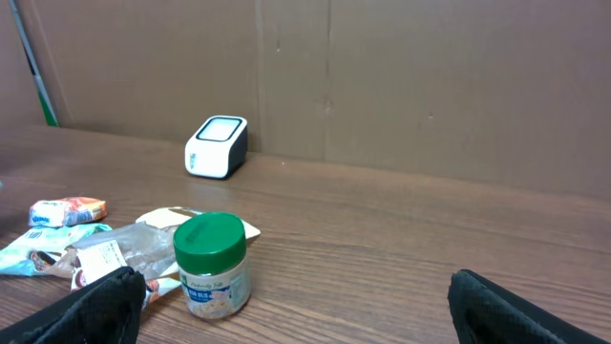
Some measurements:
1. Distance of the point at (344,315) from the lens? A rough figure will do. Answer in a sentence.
From where the picture was taken, the point at (344,315) is about 12 inches away.
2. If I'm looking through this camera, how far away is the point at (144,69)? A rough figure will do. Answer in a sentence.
The point at (144,69) lies at roughly 29 inches from the camera.
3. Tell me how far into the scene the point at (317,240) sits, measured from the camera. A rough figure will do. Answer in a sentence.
The picture puts the point at (317,240) at a depth of 16 inches.
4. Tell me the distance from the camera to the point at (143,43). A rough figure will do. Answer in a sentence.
The camera sees the point at (143,43) at a depth of 28 inches.
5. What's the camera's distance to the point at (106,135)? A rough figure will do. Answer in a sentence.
From the look of it, the point at (106,135) is 32 inches from the camera.
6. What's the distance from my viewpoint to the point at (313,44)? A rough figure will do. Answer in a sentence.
The depth at the point at (313,44) is 23 inches.
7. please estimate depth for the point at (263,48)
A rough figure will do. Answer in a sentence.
The distance between the camera and the point at (263,48) comes out to 24 inches.
